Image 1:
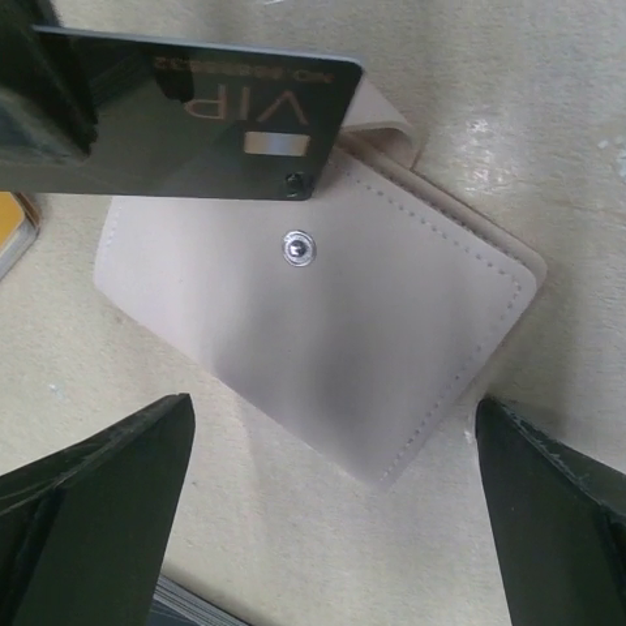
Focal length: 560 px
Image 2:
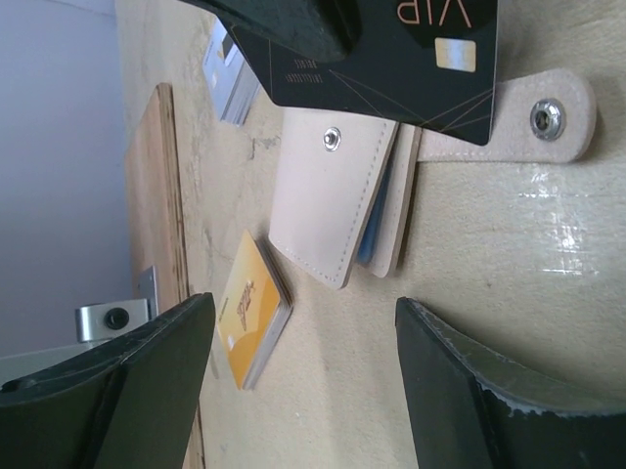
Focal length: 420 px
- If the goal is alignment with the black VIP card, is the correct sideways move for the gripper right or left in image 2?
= right
